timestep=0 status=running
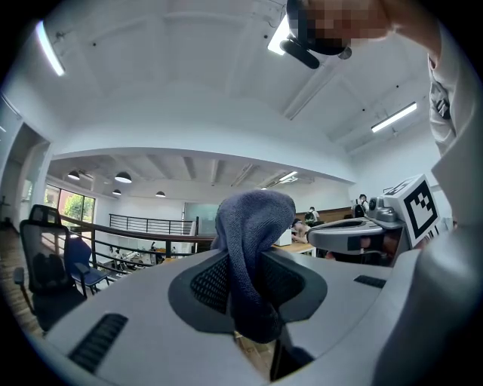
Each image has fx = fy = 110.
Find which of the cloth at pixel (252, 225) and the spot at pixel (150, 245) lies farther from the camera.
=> spot at pixel (150, 245)
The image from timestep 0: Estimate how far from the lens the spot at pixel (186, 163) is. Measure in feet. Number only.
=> 15.7
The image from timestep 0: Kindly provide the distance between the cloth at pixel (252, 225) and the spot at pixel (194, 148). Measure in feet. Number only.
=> 5.5
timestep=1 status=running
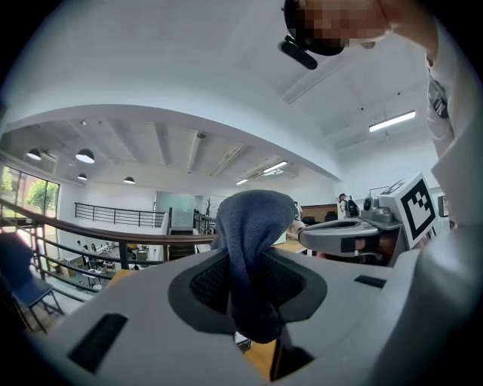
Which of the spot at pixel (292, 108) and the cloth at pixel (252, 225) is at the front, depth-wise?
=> cloth at pixel (252, 225)
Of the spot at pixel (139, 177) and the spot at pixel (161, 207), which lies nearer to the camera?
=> spot at pixel (139, 177)
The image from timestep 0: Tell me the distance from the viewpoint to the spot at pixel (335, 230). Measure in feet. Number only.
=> 0.4
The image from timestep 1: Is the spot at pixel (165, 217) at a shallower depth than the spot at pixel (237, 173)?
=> Yes.
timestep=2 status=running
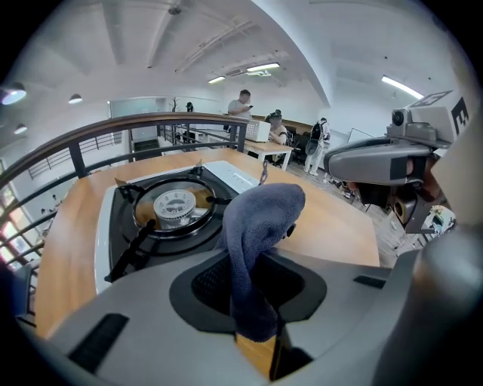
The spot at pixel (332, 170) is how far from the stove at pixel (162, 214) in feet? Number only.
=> 0.7
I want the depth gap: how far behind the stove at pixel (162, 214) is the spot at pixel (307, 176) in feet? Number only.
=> 9.0
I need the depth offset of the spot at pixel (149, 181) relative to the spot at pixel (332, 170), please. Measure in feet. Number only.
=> 0.4
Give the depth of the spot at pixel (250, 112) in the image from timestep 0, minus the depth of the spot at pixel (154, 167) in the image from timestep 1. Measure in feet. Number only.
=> -10.4
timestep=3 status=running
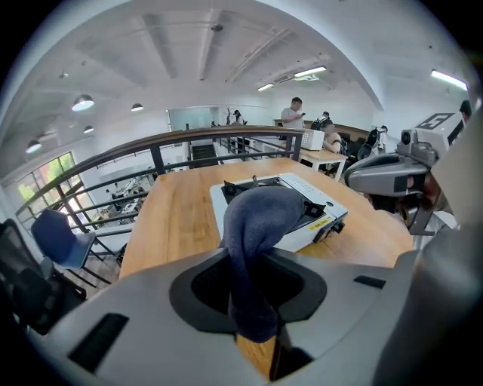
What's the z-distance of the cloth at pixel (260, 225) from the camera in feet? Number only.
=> 0.3
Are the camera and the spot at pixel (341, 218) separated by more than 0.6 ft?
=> Yes.
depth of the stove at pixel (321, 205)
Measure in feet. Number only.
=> 0.8
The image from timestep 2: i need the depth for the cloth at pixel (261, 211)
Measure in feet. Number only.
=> 0.3
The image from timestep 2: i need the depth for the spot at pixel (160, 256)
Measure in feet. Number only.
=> 0.3
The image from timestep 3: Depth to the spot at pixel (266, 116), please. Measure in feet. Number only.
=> 18.6
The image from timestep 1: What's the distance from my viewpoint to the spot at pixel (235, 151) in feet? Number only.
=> 13.2
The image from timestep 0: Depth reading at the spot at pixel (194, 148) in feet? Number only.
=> 4.9
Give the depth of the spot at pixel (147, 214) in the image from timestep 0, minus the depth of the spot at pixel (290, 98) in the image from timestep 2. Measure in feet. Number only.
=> 6.8
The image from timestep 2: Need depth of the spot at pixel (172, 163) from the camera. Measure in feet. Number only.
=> 1.6
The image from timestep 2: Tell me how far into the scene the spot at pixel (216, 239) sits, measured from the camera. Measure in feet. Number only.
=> 0.4
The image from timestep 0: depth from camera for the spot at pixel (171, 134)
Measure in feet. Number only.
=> 4.7
